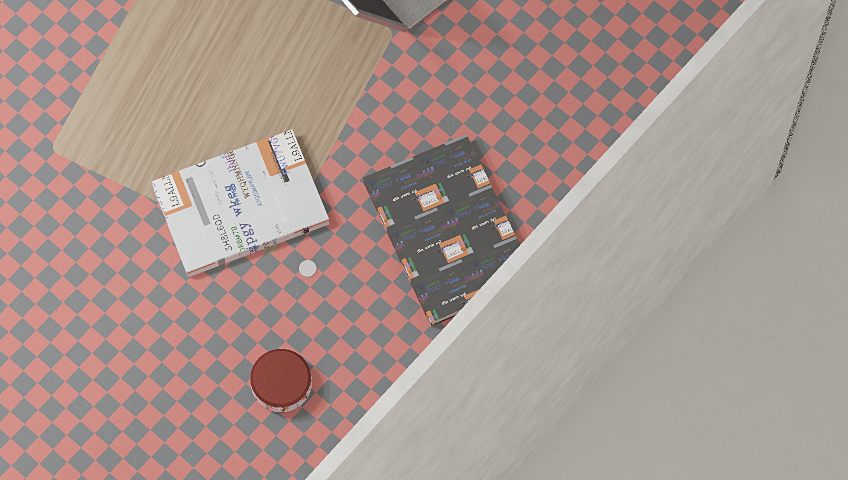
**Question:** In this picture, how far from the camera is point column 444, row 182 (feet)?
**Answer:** 14.0

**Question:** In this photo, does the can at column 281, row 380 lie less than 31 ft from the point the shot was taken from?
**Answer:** Yes

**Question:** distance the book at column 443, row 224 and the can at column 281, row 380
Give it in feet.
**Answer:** 1.1

